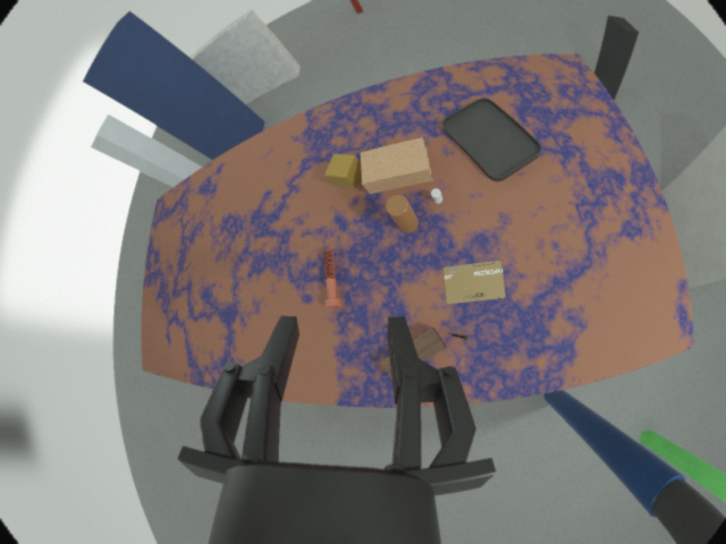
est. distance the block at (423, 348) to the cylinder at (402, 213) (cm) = 18
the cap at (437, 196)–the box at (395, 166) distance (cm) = 8
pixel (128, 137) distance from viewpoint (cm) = 93
